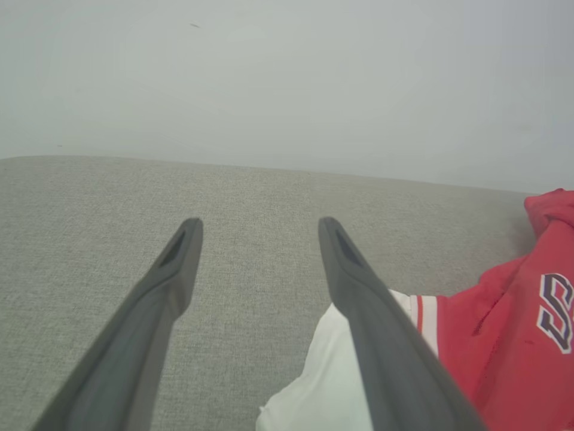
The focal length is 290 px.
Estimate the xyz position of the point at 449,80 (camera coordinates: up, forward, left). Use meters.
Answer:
(0.243, 0.525, -0.292)

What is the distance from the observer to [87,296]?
20.3 centimetres

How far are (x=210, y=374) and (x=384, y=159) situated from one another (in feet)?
1.776

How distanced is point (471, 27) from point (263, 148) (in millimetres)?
408

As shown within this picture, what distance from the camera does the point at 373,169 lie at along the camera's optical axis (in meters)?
0.620

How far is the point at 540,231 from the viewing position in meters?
0.294

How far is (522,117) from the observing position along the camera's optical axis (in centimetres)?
57.6

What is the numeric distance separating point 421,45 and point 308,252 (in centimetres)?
44.0

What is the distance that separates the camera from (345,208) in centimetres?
34.4

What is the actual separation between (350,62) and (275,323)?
459 millimetres

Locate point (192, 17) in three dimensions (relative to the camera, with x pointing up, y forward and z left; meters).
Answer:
(0.314, 0.437, 0.150)

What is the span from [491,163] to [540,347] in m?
0.579

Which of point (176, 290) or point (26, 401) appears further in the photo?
point (26, 401)

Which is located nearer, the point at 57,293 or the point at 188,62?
the point at 57,293

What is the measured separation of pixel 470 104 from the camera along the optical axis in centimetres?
55.5

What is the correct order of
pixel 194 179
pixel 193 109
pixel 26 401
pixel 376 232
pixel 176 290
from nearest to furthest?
pixel 176 290 → pixel 26 401 → pixel 376 232 → pixel 194 179 → pixel 193 109

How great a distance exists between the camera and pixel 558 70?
1.736 feet

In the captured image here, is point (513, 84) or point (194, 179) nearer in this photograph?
point (194, 179)

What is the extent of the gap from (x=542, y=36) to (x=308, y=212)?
1.789 feet

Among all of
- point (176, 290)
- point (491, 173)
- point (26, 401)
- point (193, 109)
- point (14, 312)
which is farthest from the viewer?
point (491, 173)

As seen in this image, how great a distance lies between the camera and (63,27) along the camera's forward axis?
425 millimetres

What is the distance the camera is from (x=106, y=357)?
56 millimetres

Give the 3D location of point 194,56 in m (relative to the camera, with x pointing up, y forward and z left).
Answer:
(0.266, 0.469, 0.155)
